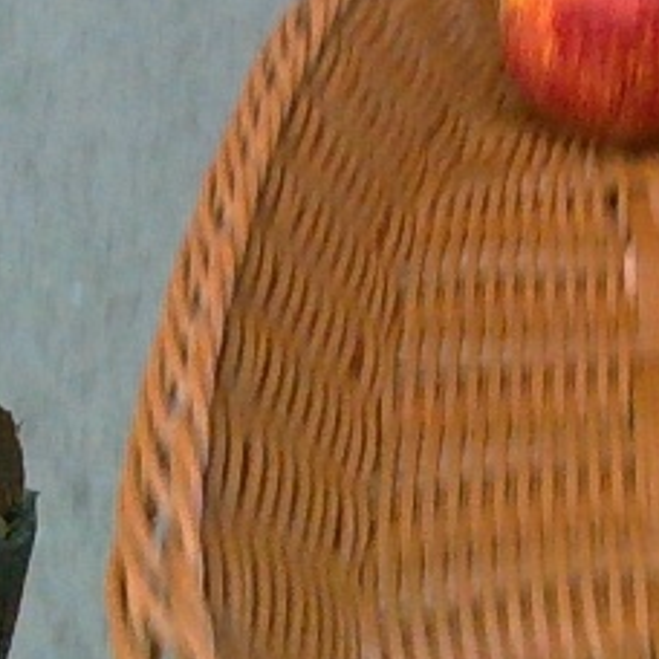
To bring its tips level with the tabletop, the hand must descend 6.3 in.
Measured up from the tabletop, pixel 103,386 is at 0.0 in.
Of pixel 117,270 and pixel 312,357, pixel 117,270 is lower.
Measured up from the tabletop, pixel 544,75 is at 2.0 in.
